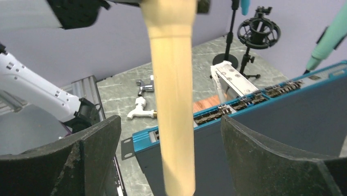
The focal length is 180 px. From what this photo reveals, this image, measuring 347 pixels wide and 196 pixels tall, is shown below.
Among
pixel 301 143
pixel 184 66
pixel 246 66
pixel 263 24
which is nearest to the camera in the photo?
pixel 184 66

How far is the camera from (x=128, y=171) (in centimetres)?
51.8

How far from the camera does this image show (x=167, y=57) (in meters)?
0.137

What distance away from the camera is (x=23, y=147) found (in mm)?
585

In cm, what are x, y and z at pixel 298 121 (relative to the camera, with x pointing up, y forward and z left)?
(-4.4, 32.3, -22.4)

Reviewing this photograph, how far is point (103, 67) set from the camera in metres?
0.778

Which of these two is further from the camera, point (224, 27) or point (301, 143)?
point (224, 27)

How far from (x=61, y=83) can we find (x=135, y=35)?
1.208ft

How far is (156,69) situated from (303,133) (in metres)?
0.343

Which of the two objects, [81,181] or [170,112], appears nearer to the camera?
[81,181]

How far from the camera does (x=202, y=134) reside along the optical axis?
266mm

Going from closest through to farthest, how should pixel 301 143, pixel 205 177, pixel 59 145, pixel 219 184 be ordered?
pixel 59 145, pixel 205 177, pixel 219 184, pixel 301 143

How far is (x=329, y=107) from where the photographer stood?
334 millimetres

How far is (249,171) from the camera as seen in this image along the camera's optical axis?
0.089 meters

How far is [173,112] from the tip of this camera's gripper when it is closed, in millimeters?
6

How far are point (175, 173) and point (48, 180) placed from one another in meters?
0.116

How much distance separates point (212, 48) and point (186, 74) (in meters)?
0.759

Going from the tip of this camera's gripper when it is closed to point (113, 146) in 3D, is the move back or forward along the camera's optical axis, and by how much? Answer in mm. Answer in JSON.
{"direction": "back", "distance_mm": 18}

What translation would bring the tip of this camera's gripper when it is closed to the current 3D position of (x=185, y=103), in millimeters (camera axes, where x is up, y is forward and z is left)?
(14, 2, -13)

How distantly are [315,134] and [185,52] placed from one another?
0.370 m

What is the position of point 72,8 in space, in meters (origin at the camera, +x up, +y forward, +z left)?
(0.128, 0.255, 0.151)

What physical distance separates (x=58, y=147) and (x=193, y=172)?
127mm

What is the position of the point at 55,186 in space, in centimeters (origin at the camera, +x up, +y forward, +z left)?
(-3.6, 7.1, 4.9)

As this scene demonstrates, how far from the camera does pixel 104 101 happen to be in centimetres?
69.2

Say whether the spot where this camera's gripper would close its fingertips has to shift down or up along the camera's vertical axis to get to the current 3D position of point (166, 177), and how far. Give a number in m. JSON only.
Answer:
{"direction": "down", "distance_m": 0.059}

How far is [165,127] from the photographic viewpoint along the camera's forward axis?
0.514 feet

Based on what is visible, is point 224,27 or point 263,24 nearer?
point 263,24
